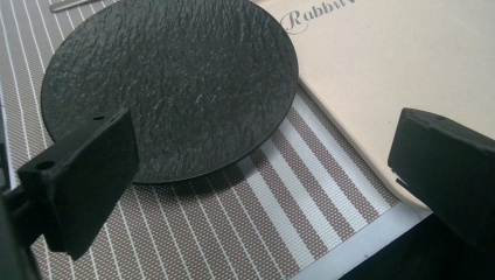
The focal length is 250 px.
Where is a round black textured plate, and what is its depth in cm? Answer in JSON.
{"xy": [186, 61], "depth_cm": 22.6}
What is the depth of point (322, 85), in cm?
22.7
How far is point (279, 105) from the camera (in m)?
0.192
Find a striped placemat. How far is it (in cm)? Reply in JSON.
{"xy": [241, 224], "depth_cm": 17.3}
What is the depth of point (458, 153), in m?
0.067
